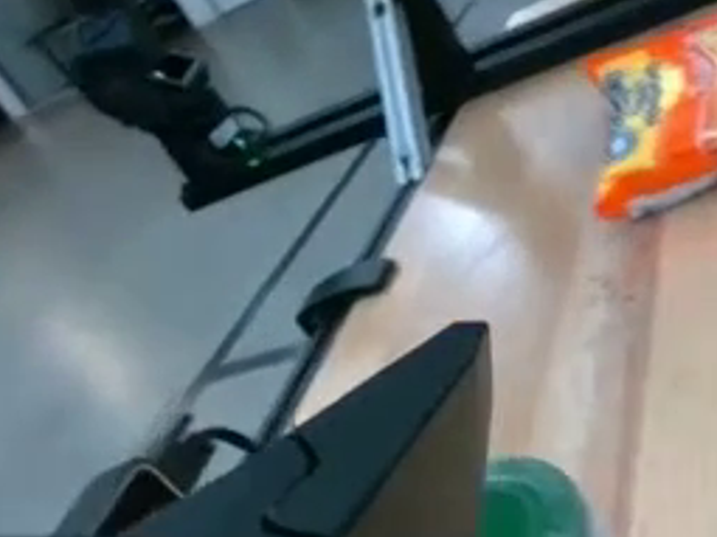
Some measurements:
### Work out how far the spot at x=704, y=425 is from the camera's viewpoint. [millimeters]
The distance from the camera to the spot at x=704, y=425 is 286 millimetres.

### Find the real distance, not the image one, between the spot at x=628, y=442 and the spot at x=704, y=425. [millimeters]
The actual distance between the spot at x=628, y=442 and the spot at x=704, y=425 is close to 28 millimetres.

### How far is the spot at x=411, y=397 from me, looking through this camera (millimeters)?
From the viewpoint of this photo, the spot at x=411, y=397 is 84 millimetres away.

### Which of the spot at x=608, y=327 and the spot at x=485, y=288 is at the greater distance from the camera?
Out of the spot at x=608, y=327 and the spot at x=485, y=288, the one further from the camera is the spot at x=485, y=288.

### What's the depth of the spot at x=628, y=442 in this frame (millimeters)?
From the viewpoint of this photo, the spot at x=628, y=442 is 303 millimetres away.

### From where this photo was taken, how far away is the spot at x=563, y=74 (millimeters)?
The spot at x=563, y=74 sits 633 millimetres from the camera.

### Say the depth of the spot at x=462, y=535. [millimeters]
The image puts the spot at x=462, y=535 at a depth of 92 millimetres.

